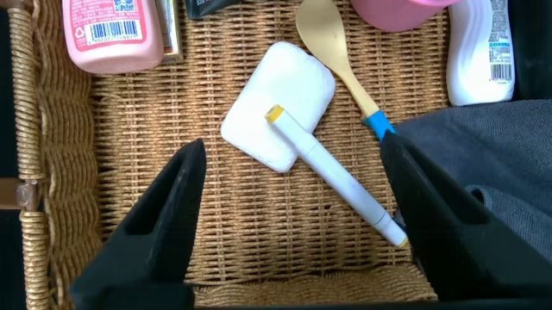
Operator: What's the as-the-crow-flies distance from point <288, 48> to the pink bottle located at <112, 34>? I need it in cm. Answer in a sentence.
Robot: In the real scene, point <288, 48> and the pink bottle located at <112, 34> are separated by 11.1 centimeters, point to point.
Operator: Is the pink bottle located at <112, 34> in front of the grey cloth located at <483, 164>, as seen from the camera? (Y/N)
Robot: Y.
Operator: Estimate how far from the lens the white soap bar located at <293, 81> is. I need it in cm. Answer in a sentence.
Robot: Along the camera's viewing axis, the white soap bar located at <293, 81> is 19.5 centimeters out.
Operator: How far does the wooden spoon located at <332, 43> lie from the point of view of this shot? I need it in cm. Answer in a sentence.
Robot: From the viewpoint of this photo, the wooden spoon located at <332, 43> is 22.1 centimeters away.
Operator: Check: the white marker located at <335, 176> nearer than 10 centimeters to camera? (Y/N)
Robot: N.
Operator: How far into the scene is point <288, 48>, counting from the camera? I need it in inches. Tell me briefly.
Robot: Point <288, 48> has a depth from the camera of 7.8 inches.
